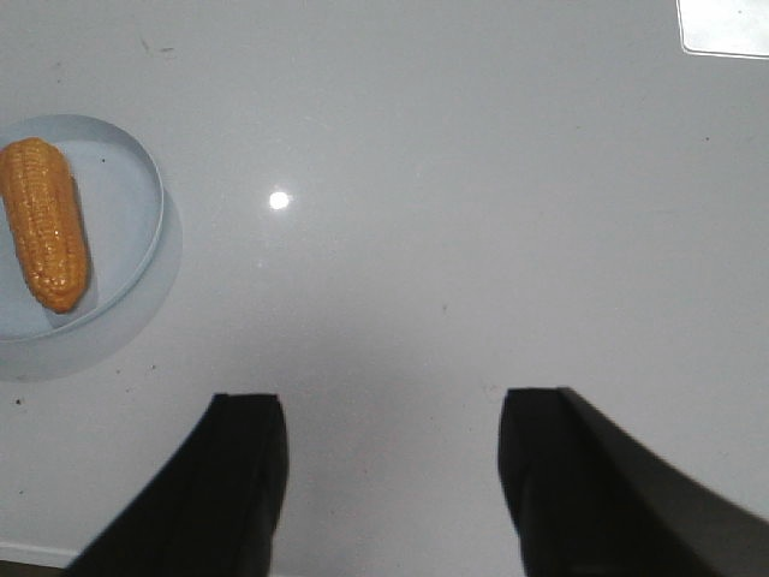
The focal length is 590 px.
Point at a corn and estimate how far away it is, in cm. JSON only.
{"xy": [36, 180], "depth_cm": 41.1}
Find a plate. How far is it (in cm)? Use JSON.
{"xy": [115, 174], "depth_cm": 46.0}
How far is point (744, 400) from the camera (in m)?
0.38
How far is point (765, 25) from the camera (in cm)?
50.6
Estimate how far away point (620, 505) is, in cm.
8.0
